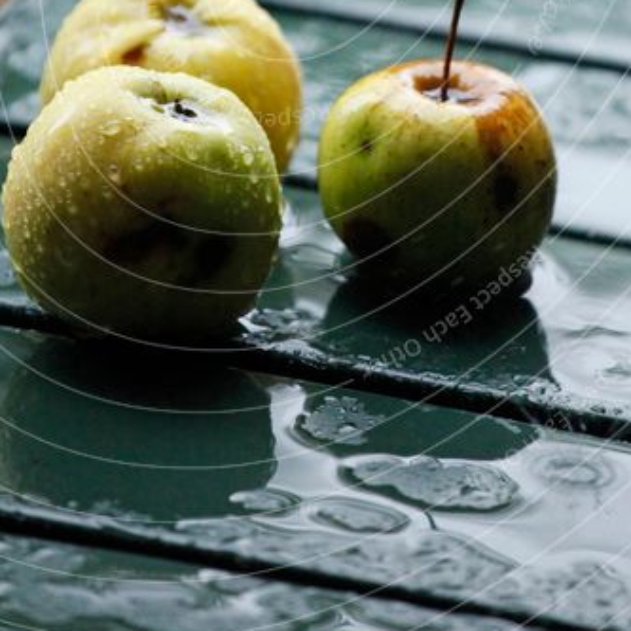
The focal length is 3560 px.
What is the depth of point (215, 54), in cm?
91.6
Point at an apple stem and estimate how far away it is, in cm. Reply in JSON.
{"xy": [451, 40], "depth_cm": 89.1}
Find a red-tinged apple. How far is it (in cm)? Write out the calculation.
Pixel: (440, 175)
Endpoints: (383, 72), (497, 288)
Apparent size = √((497 − 383)² + (288 − 72)²) = 244 px
Real size ≈ 6.1 cm
Distance from the camera = focal length × real size / apparent size = 3560 × 6.1 / 244 = 89.0 cm
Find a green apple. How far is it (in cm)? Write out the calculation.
Pixel: (143, 205)
Endpoints: (38, 116), (252, 302)
Apparent size = √((252 − 38)² + (302 − 116)²) = 284 px
Real size ≈ 6.8 cm
Distance from the camera = focal length × real size / apparent size = 3560 × 6.8 / 284 = 85.2 cm
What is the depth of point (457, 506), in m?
0.830
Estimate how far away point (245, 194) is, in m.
0.858
